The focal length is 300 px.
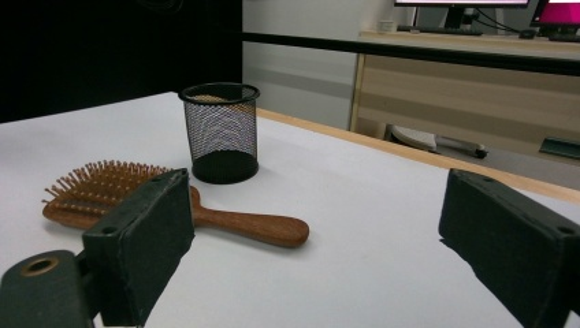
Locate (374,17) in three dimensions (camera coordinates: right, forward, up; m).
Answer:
(0.424, 1.482, 0.735)

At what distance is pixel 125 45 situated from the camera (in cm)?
107.6

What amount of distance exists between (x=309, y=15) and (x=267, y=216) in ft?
4.906

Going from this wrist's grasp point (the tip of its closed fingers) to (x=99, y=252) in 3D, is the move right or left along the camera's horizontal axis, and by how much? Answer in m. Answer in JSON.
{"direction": "left", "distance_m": 0.047}

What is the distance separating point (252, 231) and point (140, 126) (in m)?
0.350

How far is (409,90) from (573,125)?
604 mm

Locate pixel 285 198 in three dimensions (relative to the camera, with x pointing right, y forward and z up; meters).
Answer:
(-0.005, 0.322, -0.038)

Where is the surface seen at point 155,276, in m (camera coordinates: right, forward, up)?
(-0.032, 0.071, -0.027)

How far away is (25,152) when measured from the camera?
0.395 metres

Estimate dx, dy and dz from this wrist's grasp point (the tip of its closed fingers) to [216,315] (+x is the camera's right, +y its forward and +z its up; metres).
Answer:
(-0.057, 0.082, -0.093)

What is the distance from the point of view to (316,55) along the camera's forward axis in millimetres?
1560

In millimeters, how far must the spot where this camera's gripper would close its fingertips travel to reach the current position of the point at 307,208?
198

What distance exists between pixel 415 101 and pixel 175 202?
1.482 m

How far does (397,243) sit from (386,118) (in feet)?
4.404

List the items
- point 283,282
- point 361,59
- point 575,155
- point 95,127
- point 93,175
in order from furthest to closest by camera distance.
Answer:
point 361,59
point 575,155
point 95,127
point 93,175
point 283,282

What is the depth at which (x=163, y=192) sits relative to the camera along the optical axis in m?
0.078

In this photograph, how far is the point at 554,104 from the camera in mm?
1098

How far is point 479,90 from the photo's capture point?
1.223 meters

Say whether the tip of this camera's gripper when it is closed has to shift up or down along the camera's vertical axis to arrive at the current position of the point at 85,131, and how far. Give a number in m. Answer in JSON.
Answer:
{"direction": "up", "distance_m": 0.057}

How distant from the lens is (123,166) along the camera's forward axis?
30.6cm

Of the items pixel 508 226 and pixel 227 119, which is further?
pixel 227 119

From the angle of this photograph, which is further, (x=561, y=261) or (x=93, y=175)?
(x=93, y=175)

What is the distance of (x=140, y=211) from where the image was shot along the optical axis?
6.8cm

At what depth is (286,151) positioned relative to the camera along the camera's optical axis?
436 millimetres

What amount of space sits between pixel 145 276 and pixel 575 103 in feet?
4.840

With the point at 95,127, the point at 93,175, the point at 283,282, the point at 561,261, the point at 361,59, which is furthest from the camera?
the point at 361,59

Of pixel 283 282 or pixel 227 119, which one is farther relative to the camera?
pixel 227 119
